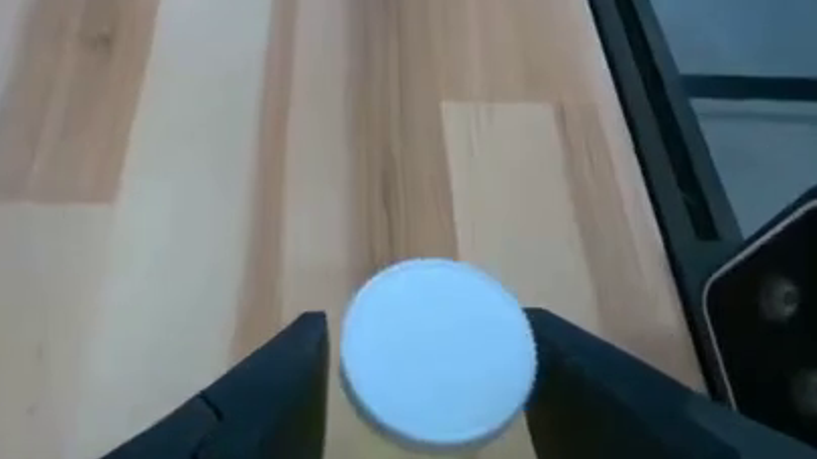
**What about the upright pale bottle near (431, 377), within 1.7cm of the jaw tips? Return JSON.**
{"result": false}

